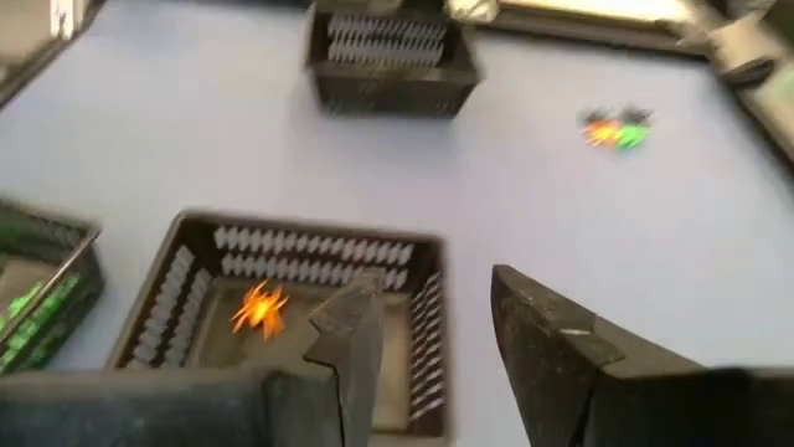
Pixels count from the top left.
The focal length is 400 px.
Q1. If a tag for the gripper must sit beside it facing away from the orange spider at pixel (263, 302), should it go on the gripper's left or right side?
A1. Right

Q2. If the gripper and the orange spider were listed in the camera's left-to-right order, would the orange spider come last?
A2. No

